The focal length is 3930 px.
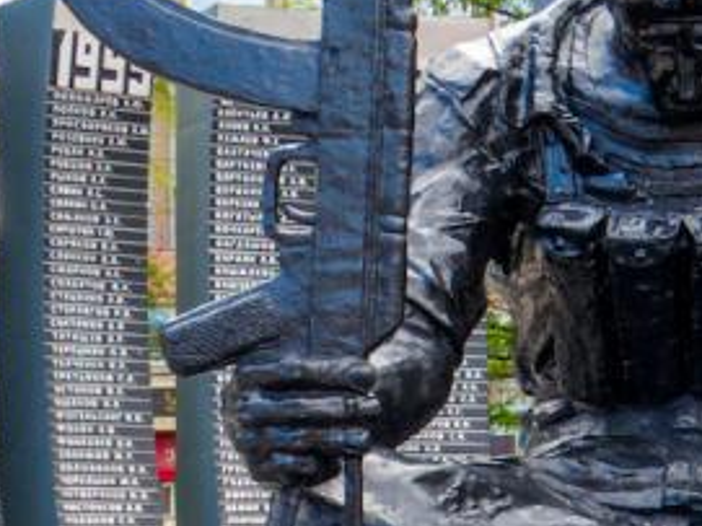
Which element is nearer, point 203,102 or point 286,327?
point 286,327

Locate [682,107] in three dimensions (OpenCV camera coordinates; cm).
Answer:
(50, -24, 596)

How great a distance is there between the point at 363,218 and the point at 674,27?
0.99m

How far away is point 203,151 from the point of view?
15.3 m

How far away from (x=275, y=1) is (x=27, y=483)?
25312 millimetres

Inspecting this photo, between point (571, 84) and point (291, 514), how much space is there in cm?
108

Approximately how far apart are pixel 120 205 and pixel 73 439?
0.92 meters

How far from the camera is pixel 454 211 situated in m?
5.97

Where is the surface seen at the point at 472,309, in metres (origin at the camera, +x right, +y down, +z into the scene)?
(0.18, 0.07, 5.99)

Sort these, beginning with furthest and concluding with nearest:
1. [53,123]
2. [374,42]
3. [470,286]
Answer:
[53,123] > [470,286] > [374,42]

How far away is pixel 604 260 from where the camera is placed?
6020 millimetres

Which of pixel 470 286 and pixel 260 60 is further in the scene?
pixel 470 286

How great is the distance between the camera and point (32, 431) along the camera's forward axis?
1535 cm

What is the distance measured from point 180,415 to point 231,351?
33.3 feet

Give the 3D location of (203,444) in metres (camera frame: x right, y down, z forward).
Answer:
(-0.57, 0.70, 15.34)

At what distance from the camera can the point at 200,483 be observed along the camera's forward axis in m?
15.4

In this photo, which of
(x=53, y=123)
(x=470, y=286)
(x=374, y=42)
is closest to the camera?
(x=374, y=42)

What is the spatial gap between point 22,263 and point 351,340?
1030cm

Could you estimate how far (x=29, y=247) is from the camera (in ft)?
50.0

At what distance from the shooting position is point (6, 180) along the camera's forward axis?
15.3m

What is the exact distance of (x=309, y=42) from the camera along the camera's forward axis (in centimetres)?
512

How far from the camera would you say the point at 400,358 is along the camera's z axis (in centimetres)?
559

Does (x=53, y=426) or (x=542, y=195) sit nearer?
(x=542, y=195)
